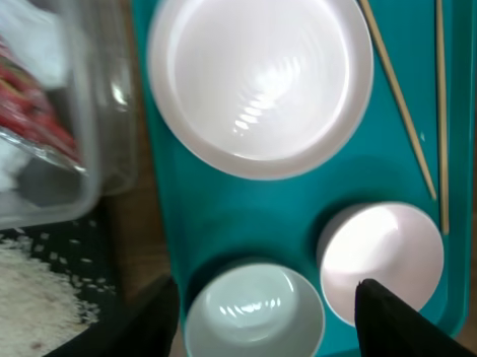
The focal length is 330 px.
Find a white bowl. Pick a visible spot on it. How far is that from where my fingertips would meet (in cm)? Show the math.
Where the fingertips would meet: pixel (265, 291), depth ≈ 9.5 cm
White bowl: pixel (380, 244), depth ≈ 33.9 cm
Ahead = object depth - fingertip depth = 33.9 - 9.5 = 24.4 cm
Right of the fingertips ≈ 11.5 cm
Down from the fingertips ≈ 3.8 cm
Straight-line distance = √(ahead² + right² + down²) = √(24.4² + 11.5² + 3.8²) = 27.2 cm
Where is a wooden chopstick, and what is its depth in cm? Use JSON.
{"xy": [411, 124], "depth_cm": 32.0}
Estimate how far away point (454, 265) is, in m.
0.358
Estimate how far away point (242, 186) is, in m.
0.304
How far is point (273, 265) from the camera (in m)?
0.289
